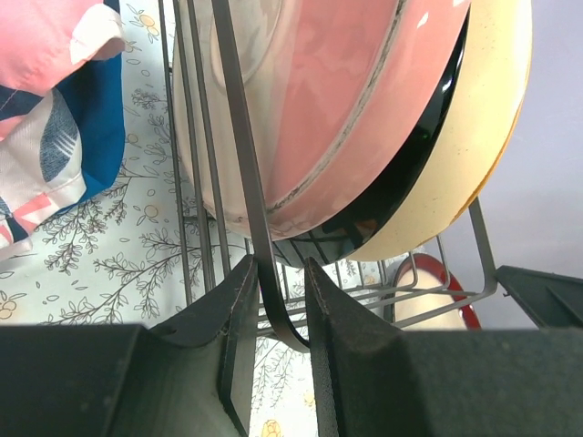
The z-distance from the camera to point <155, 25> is 29.8 centimeters.
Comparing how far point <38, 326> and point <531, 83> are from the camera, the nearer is point <38, 326>.
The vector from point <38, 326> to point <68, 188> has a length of 17.5 centimeters.
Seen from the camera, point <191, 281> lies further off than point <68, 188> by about 5.4 centimeters.
